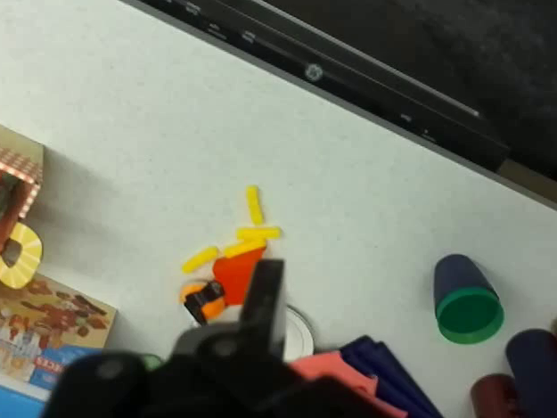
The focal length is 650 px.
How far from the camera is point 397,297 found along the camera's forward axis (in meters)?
0.848

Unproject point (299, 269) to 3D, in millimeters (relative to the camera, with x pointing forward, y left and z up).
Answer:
(829, -28, -77)

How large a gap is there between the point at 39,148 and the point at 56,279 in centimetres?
18.7

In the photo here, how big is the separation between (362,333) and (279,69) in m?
0.377

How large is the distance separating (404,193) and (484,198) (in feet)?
0.318

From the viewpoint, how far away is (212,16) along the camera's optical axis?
736 mm

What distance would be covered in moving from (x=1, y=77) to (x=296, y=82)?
30.9 centimetres

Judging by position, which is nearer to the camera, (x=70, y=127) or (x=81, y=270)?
(x=70, y=127)

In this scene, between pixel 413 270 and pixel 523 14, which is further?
pixel 523 14

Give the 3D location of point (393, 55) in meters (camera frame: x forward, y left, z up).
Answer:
(0.940, -0.168, 0.224)

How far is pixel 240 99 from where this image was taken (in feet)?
2.354

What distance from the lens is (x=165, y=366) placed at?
0.120 meters

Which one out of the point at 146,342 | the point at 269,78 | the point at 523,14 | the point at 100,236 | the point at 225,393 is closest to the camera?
the point at 225,393

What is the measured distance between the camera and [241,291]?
2.681 ft

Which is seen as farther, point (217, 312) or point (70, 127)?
point (217, 312)

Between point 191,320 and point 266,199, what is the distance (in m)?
0.211

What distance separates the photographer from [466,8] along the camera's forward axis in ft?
5.034

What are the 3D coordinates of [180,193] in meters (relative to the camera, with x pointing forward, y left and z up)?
(0.780, 0.114, 0.018)

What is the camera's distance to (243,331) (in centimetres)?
12.2

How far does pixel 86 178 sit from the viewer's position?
773mm

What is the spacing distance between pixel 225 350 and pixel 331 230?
688 millimetres

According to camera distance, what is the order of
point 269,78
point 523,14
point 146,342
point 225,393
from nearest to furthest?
1. point 225,393
2. point 269,78
3. point 146,342
4. point 523,14

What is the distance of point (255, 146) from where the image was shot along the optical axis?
2.447 ft
